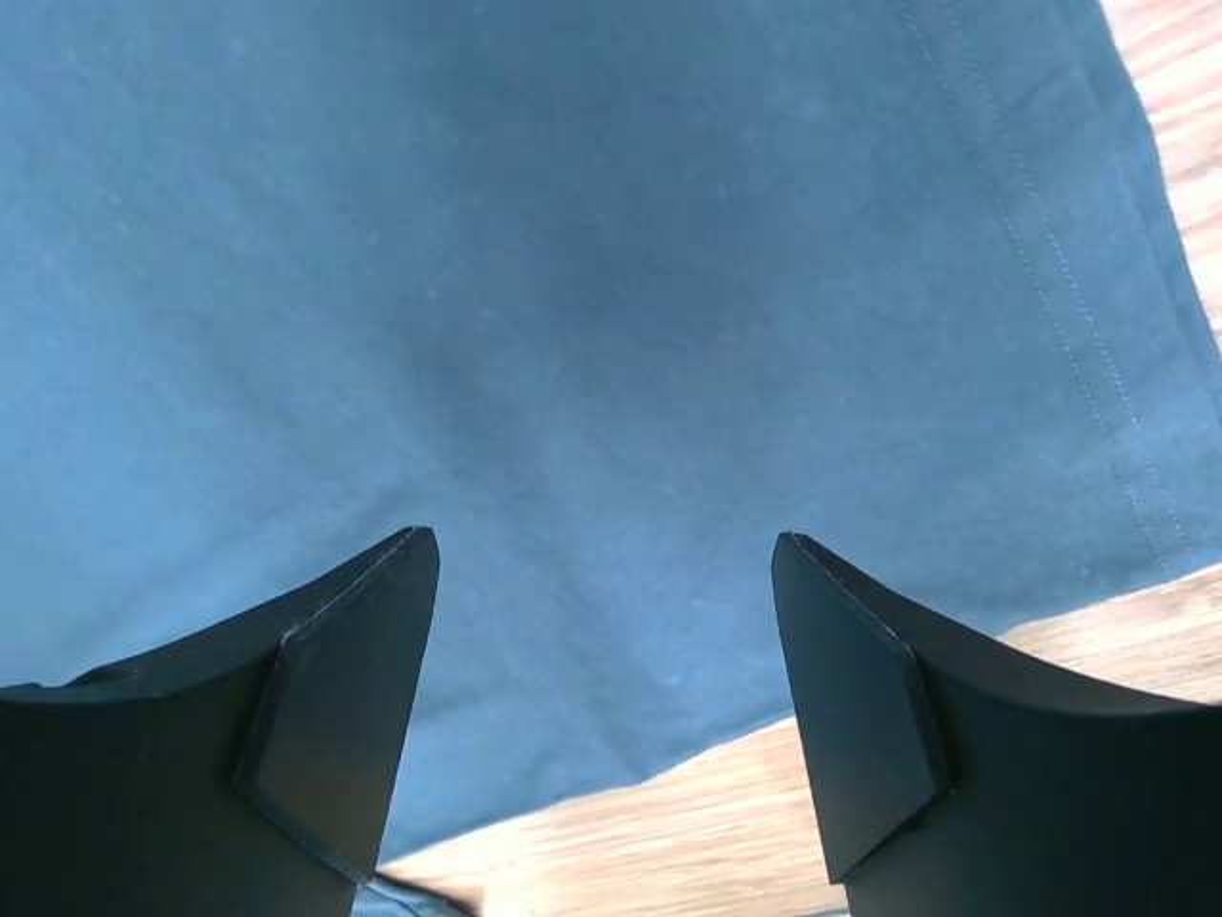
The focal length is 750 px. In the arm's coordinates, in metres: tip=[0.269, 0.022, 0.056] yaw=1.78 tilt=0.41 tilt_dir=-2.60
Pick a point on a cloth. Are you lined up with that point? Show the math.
Cloth: pixel (621, 291)
Where the gripper would land: (629, 445)
Offset right in the picture: about -0.002 m
Offset up in the picture: about 0.040 m
Picture right, in the arm's axes = (cos(yaw), sin(yaw)) = (cos(1.78), sin(1.78)) = (-0.208, 0.978)
Picture up, in the arm's axes = (-sin(yaw), cos(yaw)) = (-0.978, -0.208)
Move = offset right * picture right + offset up * picture up = -0.002 * (-0.208, 0.978) + 0.040 * (-0.978, -0.208) = (-0.039, -0.010) m
Goal = tip + move = (0.269, 0.022) + (-0.039, -0.010) = (0.230, 0.012) m
Length of the move = sqrt((-0.039)^2 + (-0.010)^2) = 0.040 m
Lined up (within 0.02 m)? 0.040 >= 0.02, so no
